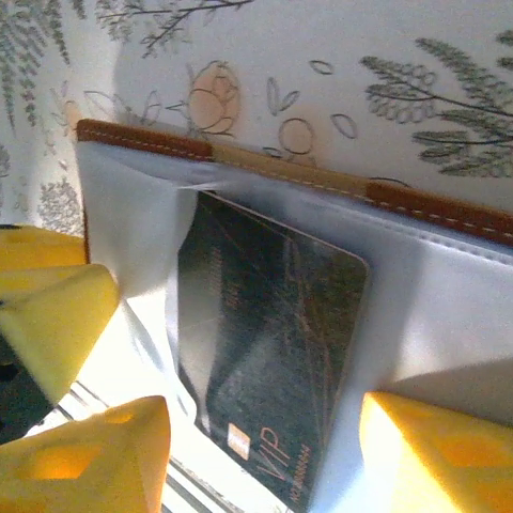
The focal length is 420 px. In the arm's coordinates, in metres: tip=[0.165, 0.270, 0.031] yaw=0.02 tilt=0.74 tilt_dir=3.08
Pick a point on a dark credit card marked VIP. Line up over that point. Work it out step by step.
Dark credit card marked VIP: pixel (275, 353)
Spot straight below the gripper: (302, 386)
Offset right in the image ≈ -0.009 m
Offset up in the image ≈ 0.006 m
Image right, in the arm's axes = (cos(yaw), sin(yaw)) = (cos(0.02), sin(0.02)) = (1.000, 0.020)
Image up, in the arm's axes = (-sin(yaw), cos(yaw)) = (-0.020, 1.000)
Move = offset right × image right + offset up × image up = -0.009 × (1.000, 0.020) + 0.006 × (-0.020, 1.000) = (-0.009, 0.006) m
Goal = tip + move = (0.165, 0.270) + (-0.009, 0.006) = (0.156, 0.276) m
Length of the move = √((-0.009)² + 0.006²) = 0.011 m
Already lined up (within 0.02 m)? 0.011 < 0.02, so yes
